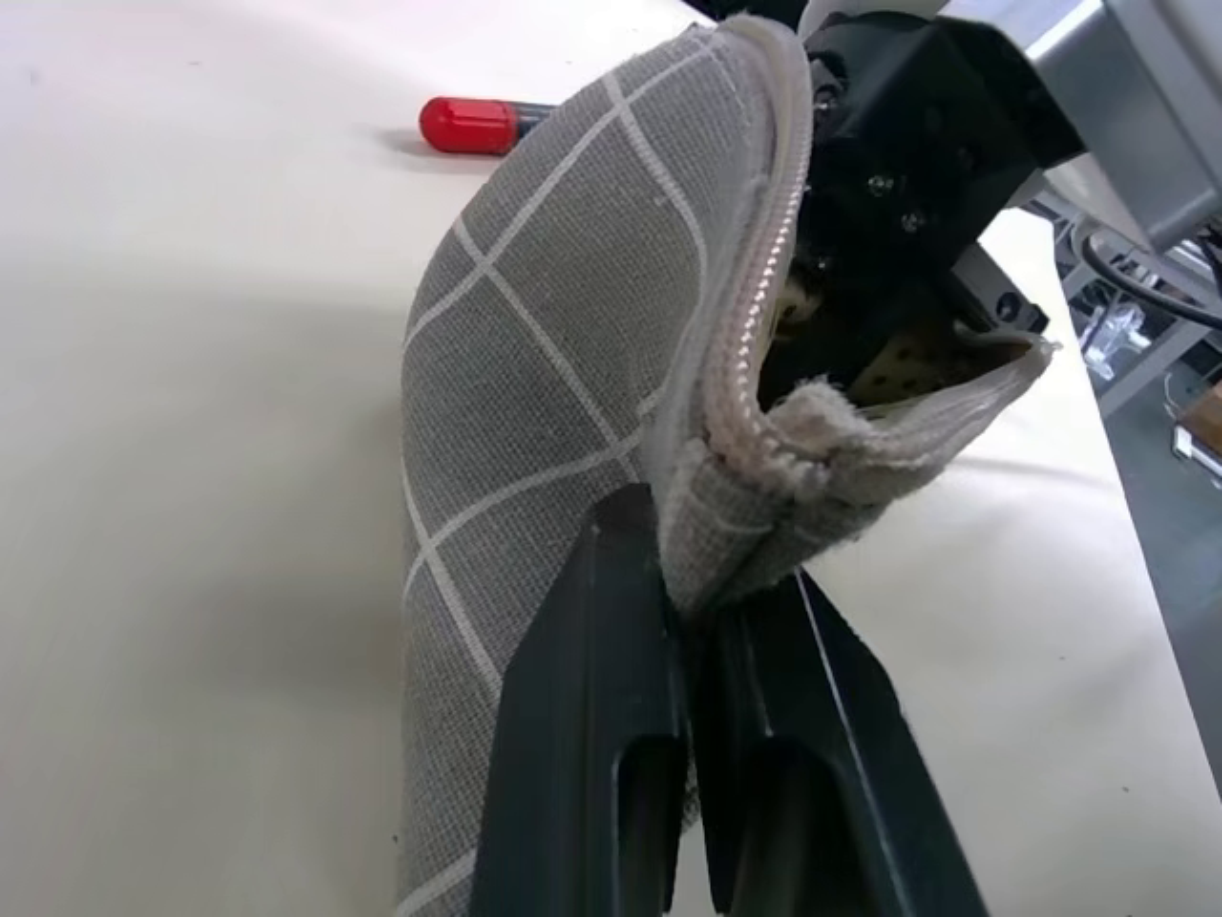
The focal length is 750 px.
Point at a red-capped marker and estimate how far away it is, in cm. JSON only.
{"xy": [455, 125], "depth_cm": 25.9}
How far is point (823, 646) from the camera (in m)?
0.064
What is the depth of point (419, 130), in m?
0.278
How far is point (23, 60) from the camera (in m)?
0.212
